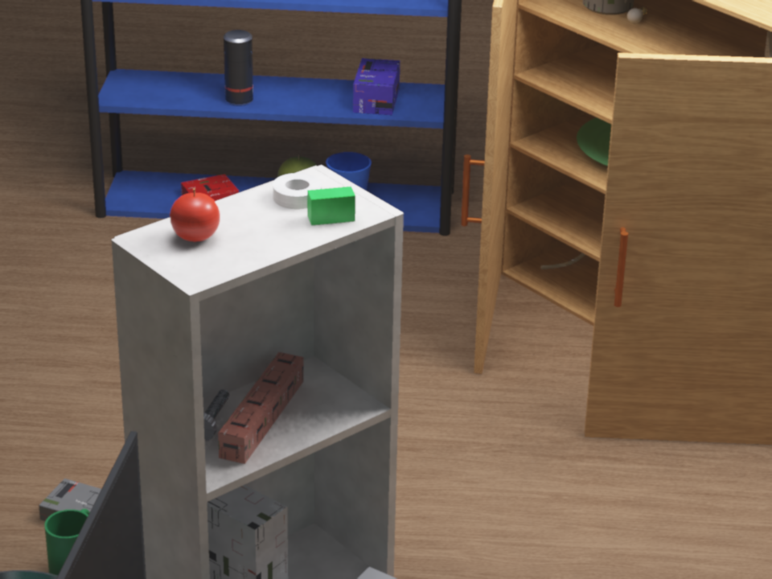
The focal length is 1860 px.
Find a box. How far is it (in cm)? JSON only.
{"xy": [260, 408], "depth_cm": 242.1}
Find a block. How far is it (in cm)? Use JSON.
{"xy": [331, 205], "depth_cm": 231.2}
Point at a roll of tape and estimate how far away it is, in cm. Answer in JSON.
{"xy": [294, 190], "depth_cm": 239.5}
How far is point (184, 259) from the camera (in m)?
2.24
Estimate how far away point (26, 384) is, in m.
3.08
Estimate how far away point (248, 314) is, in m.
2.49
